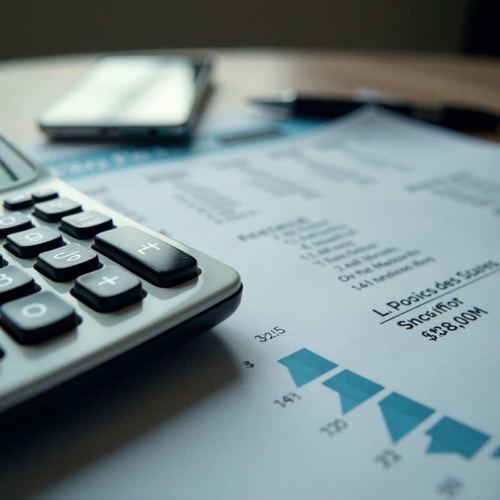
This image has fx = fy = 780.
Please determine how far apart the smartphone near column 132, row 99 and the black keypad key near column 147, row 256 are.

20.1 cm

Distance from camera: which is greater, the smartphone near column 132, row 99 or the black keypad key near column 147, row 256?

the smartphone

i need the depth for pixel column 10, row 386

15.6 cm

Quick one: pixel column 480, row 206 or pixel column 314, row 252, which is farther out from the camera?

pixel column 480, row 206

What's the range from the camera to pixel column 392, row 214?

26.8 cm

